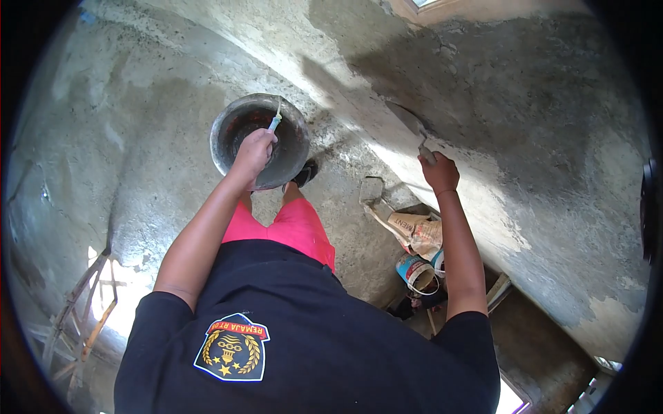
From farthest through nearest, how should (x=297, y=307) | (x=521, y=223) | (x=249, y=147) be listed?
(x=521, y=223) > (x=249, y=147) > (x=297, y=307)

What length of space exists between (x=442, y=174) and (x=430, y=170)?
1.42 inches

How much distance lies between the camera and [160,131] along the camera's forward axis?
0.83m

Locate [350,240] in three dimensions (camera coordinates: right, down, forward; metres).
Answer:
(0.146, 0.221, 1.601)

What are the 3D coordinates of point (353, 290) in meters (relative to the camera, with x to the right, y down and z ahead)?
(0.198, 0.711, 1.812)

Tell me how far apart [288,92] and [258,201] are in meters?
0.67

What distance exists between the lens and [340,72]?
0.57 m

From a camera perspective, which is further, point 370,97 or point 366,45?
point 370,97

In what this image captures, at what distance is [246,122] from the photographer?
25.17 inches

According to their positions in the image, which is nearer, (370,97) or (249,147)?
(249,147)

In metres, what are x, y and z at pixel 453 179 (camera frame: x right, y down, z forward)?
(0.301, -0.079, 0.459)

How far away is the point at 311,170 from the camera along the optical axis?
1.25 m

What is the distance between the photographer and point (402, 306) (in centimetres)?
198.6

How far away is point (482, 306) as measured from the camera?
29.5 centimetres

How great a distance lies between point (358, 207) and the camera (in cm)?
150.5

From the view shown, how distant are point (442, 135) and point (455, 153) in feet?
0.24

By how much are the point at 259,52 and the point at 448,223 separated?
3.402ft

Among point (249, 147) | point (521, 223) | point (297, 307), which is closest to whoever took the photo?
point (297, 307)

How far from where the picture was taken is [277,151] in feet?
2.50

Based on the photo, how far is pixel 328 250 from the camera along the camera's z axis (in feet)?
2.00

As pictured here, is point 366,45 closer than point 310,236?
Yes

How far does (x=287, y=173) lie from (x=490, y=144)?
0.56 meters

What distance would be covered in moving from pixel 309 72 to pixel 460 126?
0.60 m
